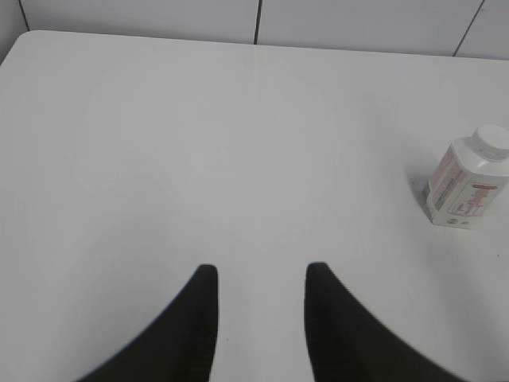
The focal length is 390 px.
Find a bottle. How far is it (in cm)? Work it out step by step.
Position in the image: (471, 175)
Edge pixels: (442, 225), (500, 127)
Span in pixels = √((500 - 442)² + (225 - 127)²) = 114 px
Real span ≈ 10.4 cm
Distance = focal length × real span / span in pixels = 390 × 10.4 / 114 = 35.6 cm
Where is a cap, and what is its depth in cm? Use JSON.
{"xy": [490, 138], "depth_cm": 34.0}
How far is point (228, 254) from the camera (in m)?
0.349
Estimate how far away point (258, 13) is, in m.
0.589
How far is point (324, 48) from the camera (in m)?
0.639
